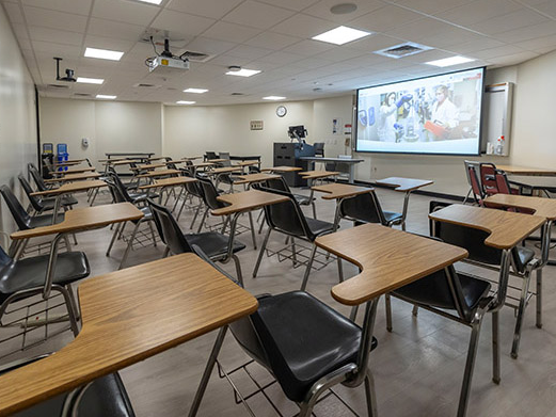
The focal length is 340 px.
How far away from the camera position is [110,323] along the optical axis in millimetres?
843

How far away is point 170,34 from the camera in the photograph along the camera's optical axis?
14.4 ft

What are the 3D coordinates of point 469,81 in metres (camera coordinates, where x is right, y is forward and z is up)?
(3.59, 6.89, 2.42)

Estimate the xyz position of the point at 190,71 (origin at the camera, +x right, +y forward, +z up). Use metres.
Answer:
(-1.80, 6.69, 2.78)

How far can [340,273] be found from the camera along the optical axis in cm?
292

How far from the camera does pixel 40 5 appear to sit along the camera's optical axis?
3.34 meters

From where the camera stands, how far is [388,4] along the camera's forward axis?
366 centimetres

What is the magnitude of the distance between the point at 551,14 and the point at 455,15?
3.45 ft

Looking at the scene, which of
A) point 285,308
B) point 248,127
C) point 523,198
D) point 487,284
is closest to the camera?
point 285,308

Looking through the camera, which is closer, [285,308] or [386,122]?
[285,308]

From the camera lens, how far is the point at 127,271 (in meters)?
1.19

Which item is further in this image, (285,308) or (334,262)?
(334,262)

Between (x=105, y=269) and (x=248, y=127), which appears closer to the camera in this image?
(x=105, y=269)

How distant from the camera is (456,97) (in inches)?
279

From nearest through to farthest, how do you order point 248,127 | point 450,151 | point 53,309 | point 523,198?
1. point 53,309
2. point 523,198
3. point 450,151
4. point 248,127

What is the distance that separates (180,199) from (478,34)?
222 inches

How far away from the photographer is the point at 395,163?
8.95 meters

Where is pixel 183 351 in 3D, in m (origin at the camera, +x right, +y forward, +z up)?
(-0.58, 1.98, -0.86)

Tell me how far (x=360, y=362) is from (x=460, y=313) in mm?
645

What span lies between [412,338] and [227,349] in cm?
117

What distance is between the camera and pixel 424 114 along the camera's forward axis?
7672 mm

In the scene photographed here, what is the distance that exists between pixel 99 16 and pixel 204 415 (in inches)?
164

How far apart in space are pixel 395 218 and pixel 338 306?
1301 millimetres
